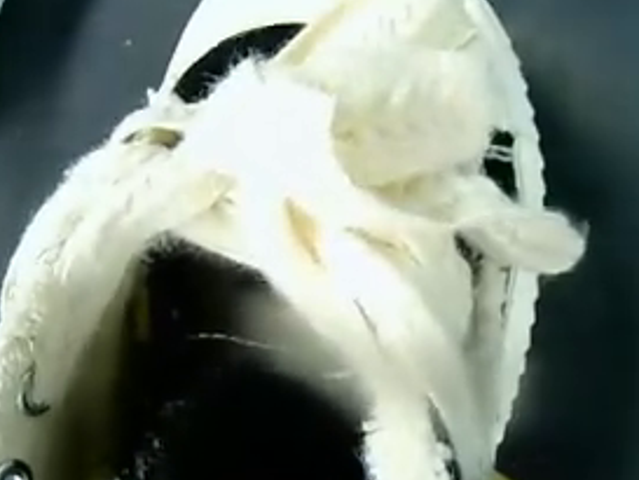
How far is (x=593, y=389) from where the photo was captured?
0.384 ft

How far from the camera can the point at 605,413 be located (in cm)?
11.5

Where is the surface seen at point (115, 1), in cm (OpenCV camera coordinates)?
(-9.4, -10.1, 18.3)

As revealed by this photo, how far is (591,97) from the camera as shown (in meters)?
0.127

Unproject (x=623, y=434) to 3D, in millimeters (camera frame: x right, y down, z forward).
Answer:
(84, 55, 113)

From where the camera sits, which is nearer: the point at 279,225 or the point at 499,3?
the point at 279,225

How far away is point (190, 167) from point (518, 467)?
0.114 m

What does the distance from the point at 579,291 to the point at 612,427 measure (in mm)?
41

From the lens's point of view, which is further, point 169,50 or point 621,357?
point 169,50

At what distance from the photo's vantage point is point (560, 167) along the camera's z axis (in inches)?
5.02

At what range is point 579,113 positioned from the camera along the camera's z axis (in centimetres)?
12.8

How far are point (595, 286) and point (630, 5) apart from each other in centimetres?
9.7

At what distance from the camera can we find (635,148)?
0.400ft

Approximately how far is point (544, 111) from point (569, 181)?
2.3 cm

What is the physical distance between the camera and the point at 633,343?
0.379 ft

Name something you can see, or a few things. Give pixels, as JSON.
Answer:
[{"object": "shoe", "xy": [300, 207]}]

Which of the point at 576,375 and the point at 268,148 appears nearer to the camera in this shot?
the point at 268,148

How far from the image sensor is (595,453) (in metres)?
0.114
